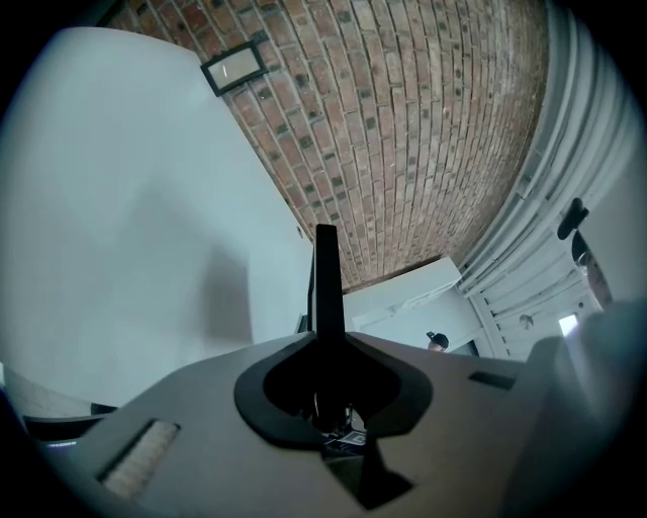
The point at column 282, row 244 — depth? Answer in m. Tell me briefly.
=> 0.436 meters from the camera.
The point at column 217, row 197 — depth? Answer in m. Tell me briefly.
=> 0.213 meters from the camera.
The point at column 306, row 255 — depth? Answer in m. Tell me briefly.
=> 0.651 meters from the camera.
The point at column 197, row 234 — depth? Answer in m. Tell me briefly.
=> 0.157 meters from the camera.
The point at column 206, row 146 — depth? Answer in m. Tell me briefly.
=> 0.201 meters from the camera.
The point at column 410, row 214 — depth? Answer in m. Tell me briefly.
=> 0.863 meters from the camera.
Compute the norm of the vector from the point at column 282, row 244 to the point at column 410, row 214. Answer in m. Tell me briefly.
=> About 0.809 meters, straight-line.
